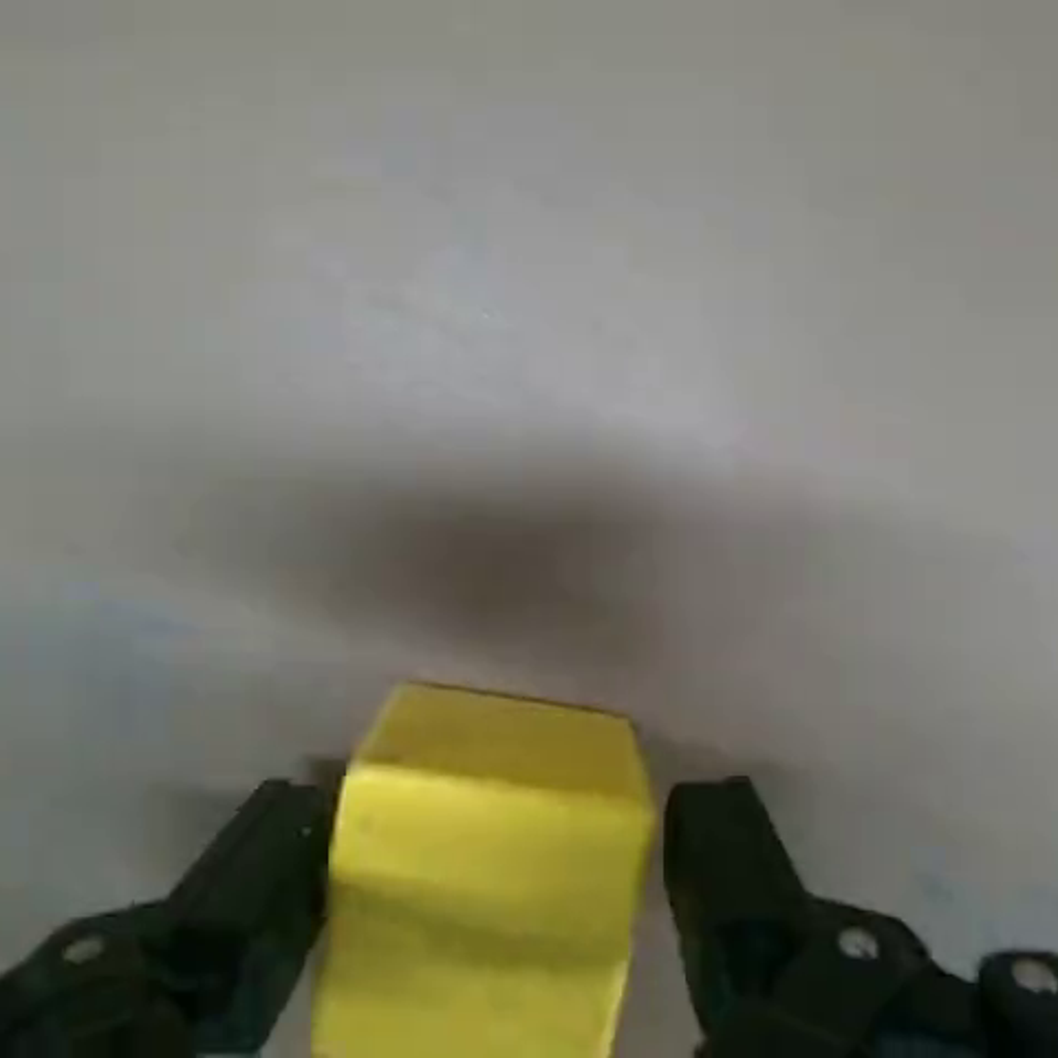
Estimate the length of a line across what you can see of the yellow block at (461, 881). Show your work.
Actual size ≈ 4.8 cm
Endpoints: (329, 865), (637, 904)
Size in the image = √((637 - 329)² + (904 - 865)²) = 310 px
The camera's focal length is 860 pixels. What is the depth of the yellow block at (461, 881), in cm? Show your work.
Distance = focal length · actual size / size in the image = 860 · 4.8 / 310 = 13.3 cm
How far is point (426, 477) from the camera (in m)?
0.17
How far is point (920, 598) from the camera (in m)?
0.18
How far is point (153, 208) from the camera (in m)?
0.17
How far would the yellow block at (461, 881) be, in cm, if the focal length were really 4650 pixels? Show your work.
Distance = focal length · actual size / size in the image = 4650 · 4.8 / 310 = 72.0 cm
